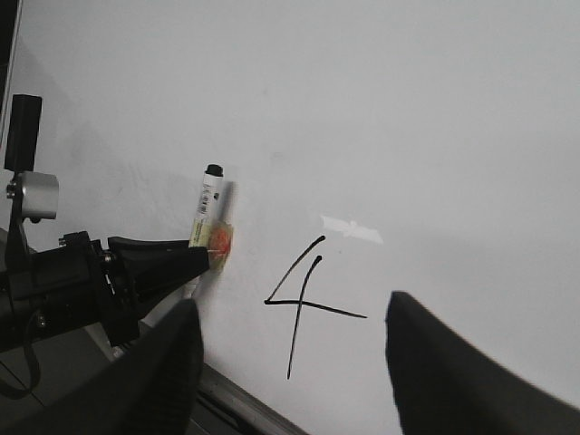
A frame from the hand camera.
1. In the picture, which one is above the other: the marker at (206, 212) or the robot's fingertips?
the marker at (206, 212)
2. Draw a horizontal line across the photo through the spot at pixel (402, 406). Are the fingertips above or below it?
above
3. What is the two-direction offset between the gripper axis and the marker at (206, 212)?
left: 7.2cm and down: 6.7cm
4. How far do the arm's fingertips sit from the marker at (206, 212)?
approximately 27.8cm
